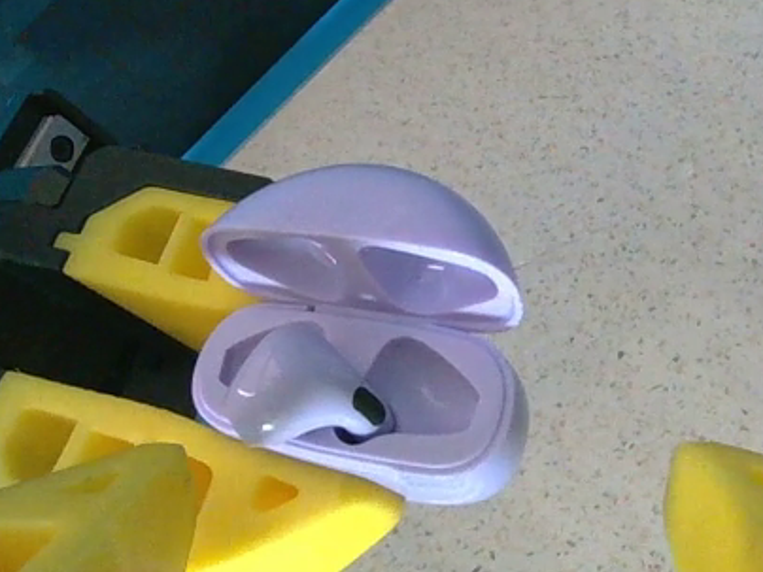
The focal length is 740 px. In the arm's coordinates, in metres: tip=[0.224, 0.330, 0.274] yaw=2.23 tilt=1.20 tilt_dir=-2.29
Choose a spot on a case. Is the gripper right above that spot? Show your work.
Case: at (440, 393)
Where the gripper would land: (445, 492)
Gap right in the picture ~ 0.000 m
Gap up in the picture ~ 0.014 m
Picture right, in the arm's axes = (cos(yaw), sin(yaw)) = (cos(2.23), sin(2.23)) = (-0.612, 0.790)
Picture up, in the arm's axes = (-sin(yaw), cos(yaw)) = (-0.790, -0.612)
Move = gap right * picture right + gap up * picture up = 0.000 * (-0.612, 0.790) + 0.014 * (-0.790, -0.612) = (-0.011, -0.009) m
Goal = tip + move = (0.224, 0.330) + (-0.011, -0.009) = (0.213, 0.321) m
Distance to move = sqrt((-0.011)**2 + (-0.009)**2) = 0.014 m
Lined up (within 0.02 m)? 0.014 < 0.02, so yes
